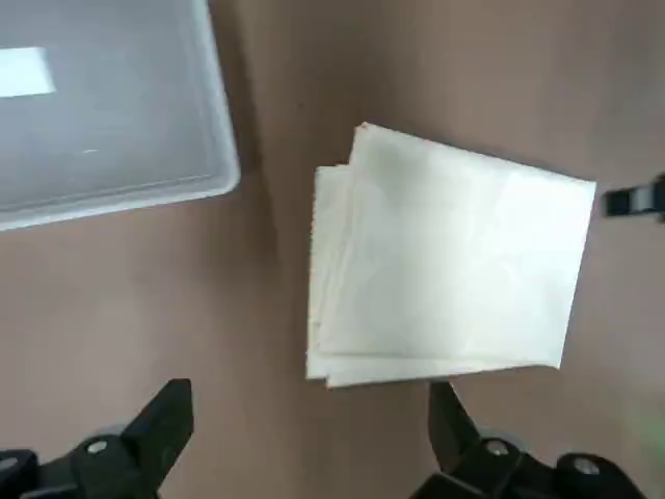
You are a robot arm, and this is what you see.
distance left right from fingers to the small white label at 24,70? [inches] left: 10.1 inches
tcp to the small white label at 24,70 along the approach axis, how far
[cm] about 20.1 centimeters
